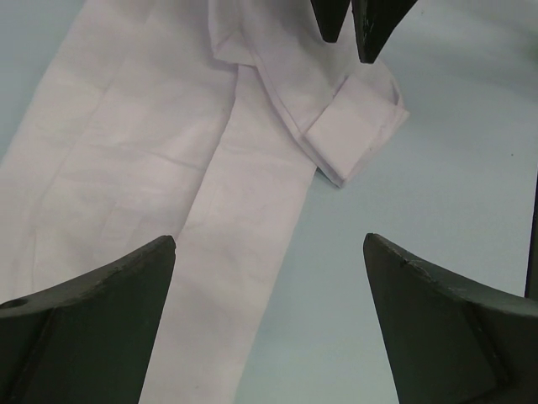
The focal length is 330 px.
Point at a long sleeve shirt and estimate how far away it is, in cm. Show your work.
Pixel: (144, 161)
Edges: (39, 81), (291, 236)
Span in pixels = sqrt((291 - 39)^2 + (236 - 81)^2) = 296 px
Actual span ≈ 26.9 cm
Distance = focal length * actual span / span in pixels = 330 * 26.9 / 296 = 30.0 cm
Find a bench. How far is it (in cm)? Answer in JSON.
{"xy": [458, 143], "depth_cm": 34.4}
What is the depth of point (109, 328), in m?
0.091
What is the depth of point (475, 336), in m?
0.069
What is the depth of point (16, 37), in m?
0.307
